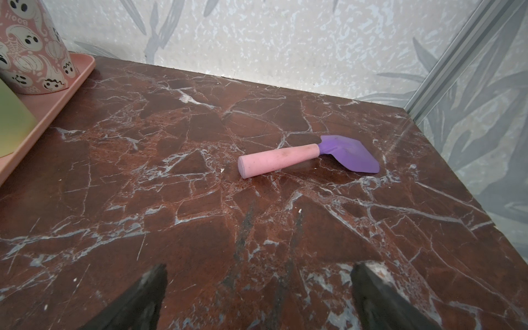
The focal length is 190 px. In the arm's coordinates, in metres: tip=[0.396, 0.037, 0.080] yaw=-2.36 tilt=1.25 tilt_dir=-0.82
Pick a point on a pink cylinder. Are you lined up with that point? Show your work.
Pink cylinder: at (264, 162)
Going straight down, the gripper lands at: (244, 304)
Error right in the image ~ 0.016 m
Error up in the image ~ 0.125 m
Image right, in the arm's axes = (cos(yaw), sin(yaw)) = (cos(-2.36), sin(-2.36)) = (-0.710, -0.704)
Image up, in the arm's axes = (-sin(yaw), cos(yaw)) = (0.704, -0.710)
Move = error right * image right + error up * image up = 0.016 * (-0.710, -0.704) + 0.125 * (0.704, -0.710) = (0.077, -0.100) m
Goal = tip + move = (0.396, 0.037) + (0.077, -0.100) = (0.473, -0.063) m
Distance to move = sqrt(0.077**2 + (-0.100)**2) = 0.126 m
Lined up (within 0.02 m)? 0.126 >= 0.02, so no
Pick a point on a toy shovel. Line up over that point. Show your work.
Toy shovel: at (347, 149)
Going straight down, the gripper lands at: (244, 304)
Error right in the image ~ 0.130 m
Error up in the image ~ 0.159 m
Image right, in the arm's axes = (cos(yaw), sin(yaw)) = (cos(-2.36), sin(-2.36)) = (-0.710, -0.704)
Image up, in the arm's axes = (-sin(yaw), cos(yaw)) = (0.704, -0.710)
Move = error right * image right + error up * image up = 0.130 * (-0.710, -0.704) + 0.159 * (0.704, -0.710) = (0.020, -0.204) m
Goal = tip + move = (0.396, 0.037) + (0.020, -0.204) = (0.416, -0.167) m
Distance to move = sqrt(0.020**2 + (-0.204)**2) = 0.205 m
Lined up before the move (within 0.02 m)? 0.205 >= 0.02, so no
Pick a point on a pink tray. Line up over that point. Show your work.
Pink tray: at (44, 106)
Going straight down, the gripper lands at: (244, 304)
Error right in the image ~ -0.292 m
Error up in the image ~ 0.214 m
Image right, in the arm's axes = (cos(yaw), sin(yaw)) = (cos(-2.36), sin(-2.36)) = (-0.710, -0.704)
Image up, in the arm's axes = (-sin(yaw), cos(yaw)) = (0.704, -0.710)
Move = error right * image right + error up * image up = -0.292 * (-0.710, -0.704) + 0.214 * (0.704, -0.710) = (0.358, 0.054) m
Goal = tip + move = (0.396, 0.037) + (0.358, 0.054) = (0.754, 0.091) m
Distance to move = sqrt(0.358**2 + 0.054**2) = 0.362 m
Lined up before the move (within 0.02 m)? 0.362 >= 0.02, so no
